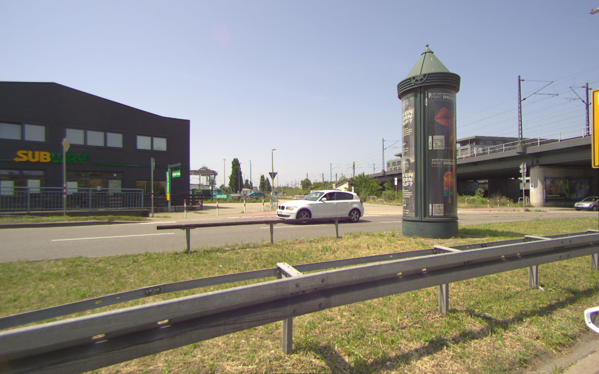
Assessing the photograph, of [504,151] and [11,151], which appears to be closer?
[11,151]

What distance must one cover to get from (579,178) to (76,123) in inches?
2100

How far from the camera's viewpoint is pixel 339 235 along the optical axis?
849 cm

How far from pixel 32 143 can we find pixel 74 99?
384 cm

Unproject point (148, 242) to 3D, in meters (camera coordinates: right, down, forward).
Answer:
(-3.99, 1.32, 8.00)

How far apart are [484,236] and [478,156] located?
137 ft

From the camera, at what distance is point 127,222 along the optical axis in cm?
1170

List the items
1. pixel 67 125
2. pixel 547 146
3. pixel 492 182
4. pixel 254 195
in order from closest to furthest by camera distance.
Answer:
pixel 67 125 < pixel 547 146 < pixel 254 195 < pixel 492 182

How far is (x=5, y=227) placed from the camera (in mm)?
9631

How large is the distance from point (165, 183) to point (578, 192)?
47.7 metres

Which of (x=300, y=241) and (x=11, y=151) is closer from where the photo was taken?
(x=300, y=241)

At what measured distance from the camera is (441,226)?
8.33m

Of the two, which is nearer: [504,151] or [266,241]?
[266,241]

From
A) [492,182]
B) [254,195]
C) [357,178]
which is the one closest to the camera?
[254,195]

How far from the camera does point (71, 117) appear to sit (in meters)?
21.3

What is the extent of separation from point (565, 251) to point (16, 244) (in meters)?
10.8

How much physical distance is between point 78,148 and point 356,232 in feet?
71.2

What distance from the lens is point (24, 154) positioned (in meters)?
19.6

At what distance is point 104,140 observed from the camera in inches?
892

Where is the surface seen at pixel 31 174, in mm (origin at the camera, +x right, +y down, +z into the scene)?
(-17617, -935, 20025)

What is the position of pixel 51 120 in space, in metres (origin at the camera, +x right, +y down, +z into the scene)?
(-16.77, -4.42, 20.63)

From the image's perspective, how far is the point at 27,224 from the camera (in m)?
10.5

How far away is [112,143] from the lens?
22.9m
